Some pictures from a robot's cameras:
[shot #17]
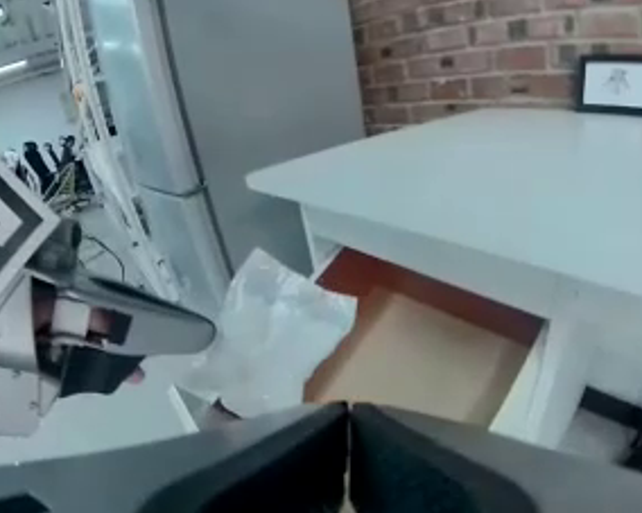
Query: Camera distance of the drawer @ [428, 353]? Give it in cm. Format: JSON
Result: {"answer_cm": 40.5}
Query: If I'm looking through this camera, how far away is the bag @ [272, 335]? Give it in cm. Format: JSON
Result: {"answer_cm": 24.5}
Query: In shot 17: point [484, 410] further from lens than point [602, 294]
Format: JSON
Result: {"answer": true}
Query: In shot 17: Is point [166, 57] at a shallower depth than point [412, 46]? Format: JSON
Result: {"answer": true}
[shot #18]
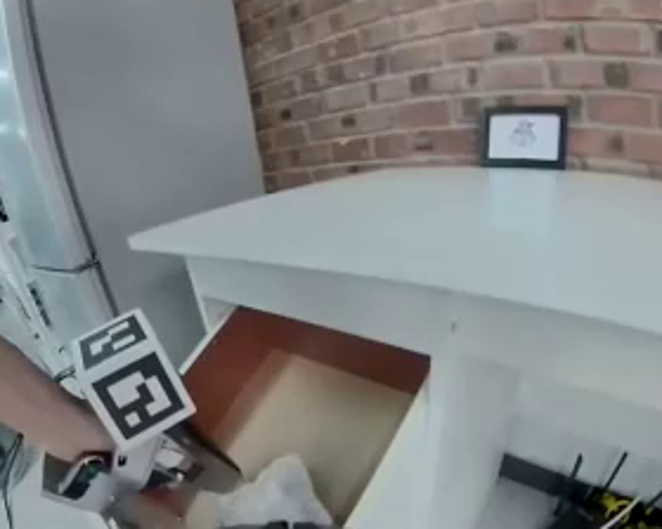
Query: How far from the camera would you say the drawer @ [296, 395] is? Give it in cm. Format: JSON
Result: {"answer_cm": 43.4}
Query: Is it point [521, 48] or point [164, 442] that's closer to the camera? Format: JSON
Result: {"answer": "point [164, 442]"}
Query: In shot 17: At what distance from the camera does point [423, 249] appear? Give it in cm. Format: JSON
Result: {"answer_cm": 29.5}
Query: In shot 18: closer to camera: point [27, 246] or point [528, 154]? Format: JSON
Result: {"answer": "point [528, 154]"}
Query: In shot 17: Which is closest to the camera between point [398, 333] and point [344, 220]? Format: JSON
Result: {"answer": "point [344, 220]"}
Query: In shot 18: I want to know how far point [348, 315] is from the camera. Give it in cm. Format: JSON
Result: {"answer_cm": 28.4}
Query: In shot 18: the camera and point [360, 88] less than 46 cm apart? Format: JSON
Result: {"answer": false}
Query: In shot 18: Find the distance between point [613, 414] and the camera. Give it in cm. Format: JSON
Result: {"answer_cm": 60.8}
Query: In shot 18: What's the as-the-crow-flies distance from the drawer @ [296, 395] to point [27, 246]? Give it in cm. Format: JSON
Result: {"answer_cm": 86.2}
